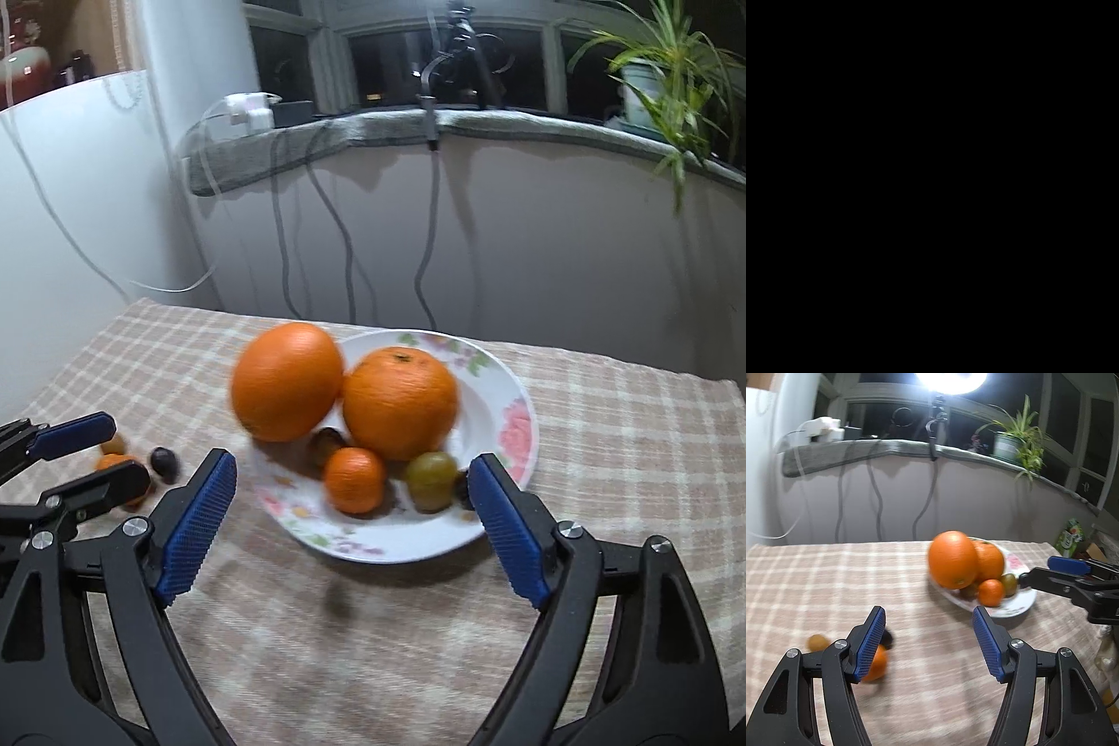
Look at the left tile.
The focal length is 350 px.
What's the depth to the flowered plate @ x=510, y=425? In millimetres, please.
I'd say 206 millimetres.

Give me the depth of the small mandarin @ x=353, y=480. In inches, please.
7.1 inches, roughly.

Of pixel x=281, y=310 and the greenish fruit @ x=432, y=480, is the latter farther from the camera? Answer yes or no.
No

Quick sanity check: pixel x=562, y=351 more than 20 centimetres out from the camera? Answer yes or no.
Yes

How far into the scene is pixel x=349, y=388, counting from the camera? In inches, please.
Roughly 8.1 inches from the viewpoint.

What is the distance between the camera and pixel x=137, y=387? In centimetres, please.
Somewhere near 31.2 centimetres.

